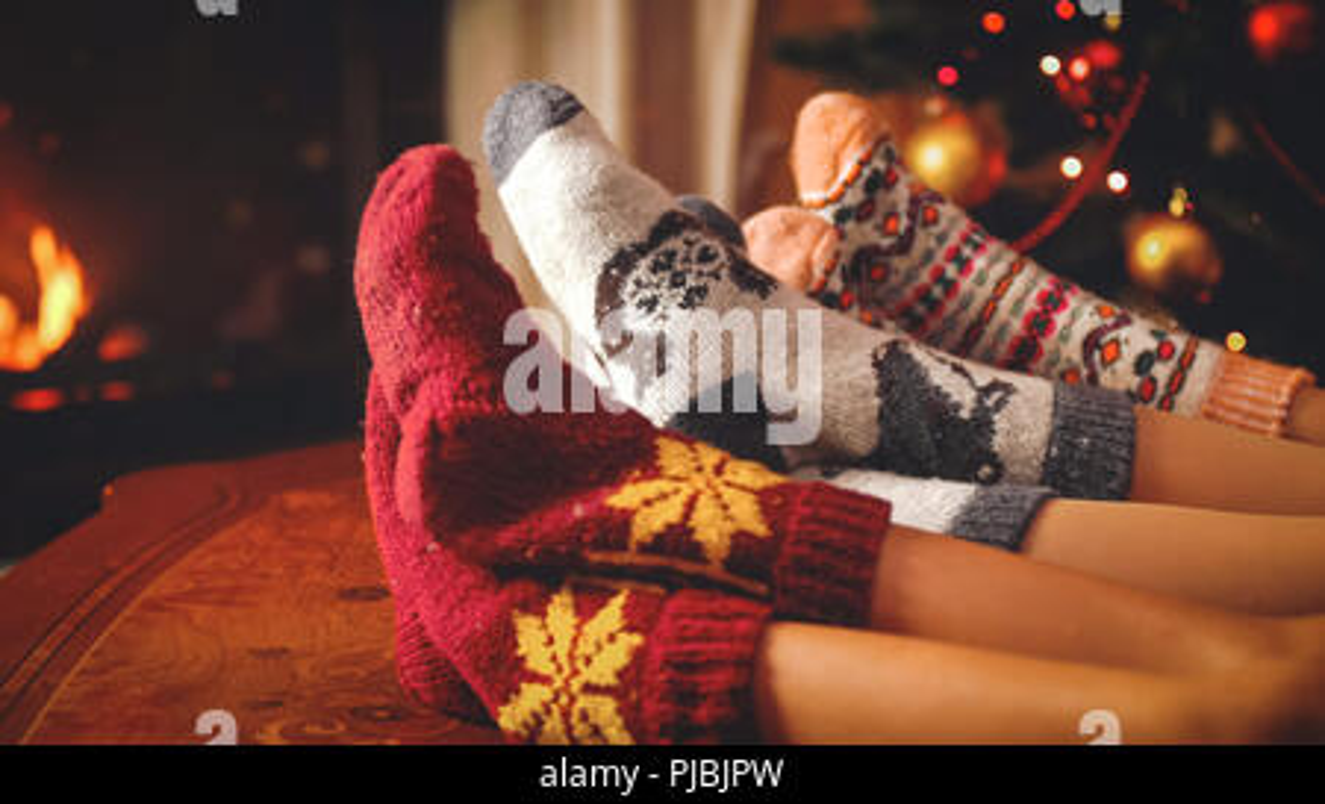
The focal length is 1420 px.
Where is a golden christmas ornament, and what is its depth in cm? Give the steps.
Location: (949, 145)
Edge pixels: (878, 95), (999, 184)
Span in pixels = √((999 - 878)² + (184 - 95)²) = 150 px
True span ≈ 8.0 cm
Depth = focal length · true span / span in pixels = 1420 · 8.0 / 150 = 75.7 cm
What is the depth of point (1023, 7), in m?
0.795
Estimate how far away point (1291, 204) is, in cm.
75.3
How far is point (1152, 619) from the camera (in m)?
0.351
